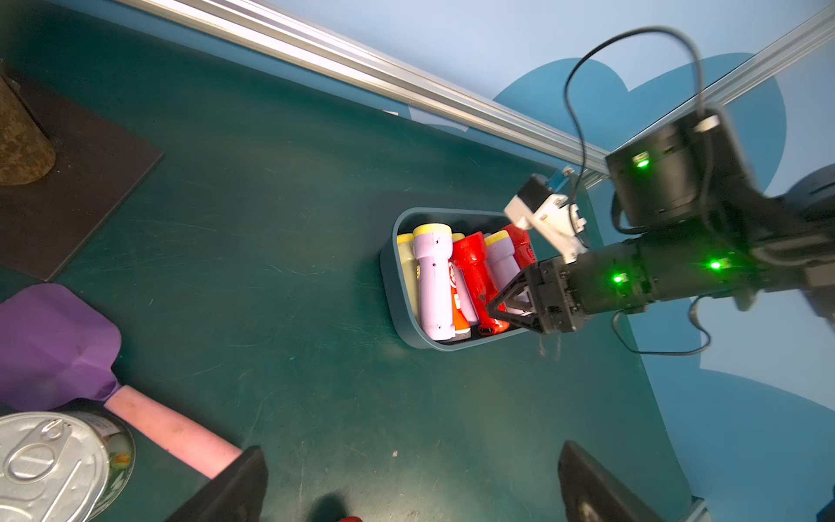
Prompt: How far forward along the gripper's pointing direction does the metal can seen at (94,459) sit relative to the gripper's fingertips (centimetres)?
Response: 4.7

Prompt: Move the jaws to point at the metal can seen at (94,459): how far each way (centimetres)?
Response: 19.1 to the left, 8.1 down

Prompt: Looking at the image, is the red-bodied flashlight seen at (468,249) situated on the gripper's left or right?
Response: right

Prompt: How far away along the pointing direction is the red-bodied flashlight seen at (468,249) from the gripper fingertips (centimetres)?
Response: 27.8

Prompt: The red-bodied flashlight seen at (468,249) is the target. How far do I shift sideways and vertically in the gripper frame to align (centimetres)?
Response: 6.9 to the right, 4.7 down

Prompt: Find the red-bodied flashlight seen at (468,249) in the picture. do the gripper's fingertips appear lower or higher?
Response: lower

